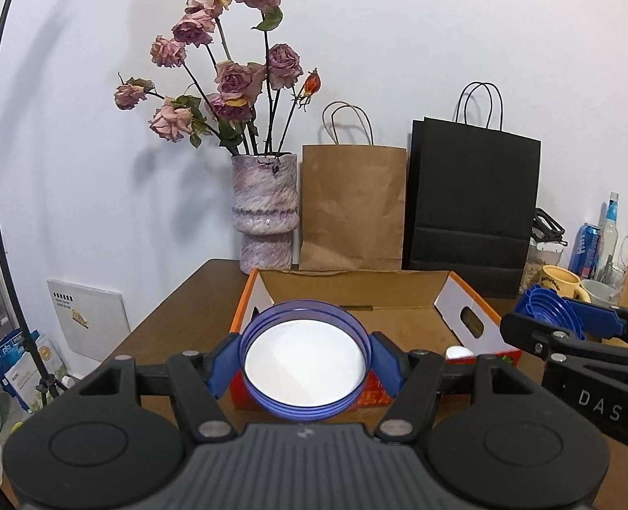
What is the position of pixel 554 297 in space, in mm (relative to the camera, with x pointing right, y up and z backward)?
(155, -26, -154)

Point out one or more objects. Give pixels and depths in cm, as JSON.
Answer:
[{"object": "cardboard box", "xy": [393, 313], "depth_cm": 49.6}, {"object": "white-lined lid", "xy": [305, 365], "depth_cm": 14.3}]

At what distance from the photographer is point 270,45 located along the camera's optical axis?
0.557m

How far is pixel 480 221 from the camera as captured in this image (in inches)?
20.59

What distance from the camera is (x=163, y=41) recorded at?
1.329 ft

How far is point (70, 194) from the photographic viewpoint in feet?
2.408

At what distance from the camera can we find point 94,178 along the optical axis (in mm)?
707

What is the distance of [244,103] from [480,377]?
459 mm

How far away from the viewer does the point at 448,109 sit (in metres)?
0.560

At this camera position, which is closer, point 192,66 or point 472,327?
point 472,327

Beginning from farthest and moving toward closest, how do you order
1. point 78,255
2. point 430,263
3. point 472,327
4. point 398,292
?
1. point 78,255
2. point 430,263
3. point 398,292
4. point 472,327

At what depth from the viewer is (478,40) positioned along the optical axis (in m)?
0.490

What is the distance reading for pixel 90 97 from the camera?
62.6cm

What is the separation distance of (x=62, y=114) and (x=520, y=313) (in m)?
1.125

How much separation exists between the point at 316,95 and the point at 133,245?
24.26 inches

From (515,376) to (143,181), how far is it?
2.713 ft

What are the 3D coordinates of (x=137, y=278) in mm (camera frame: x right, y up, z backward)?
(-511, -67, -797)

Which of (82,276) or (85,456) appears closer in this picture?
(85,456)
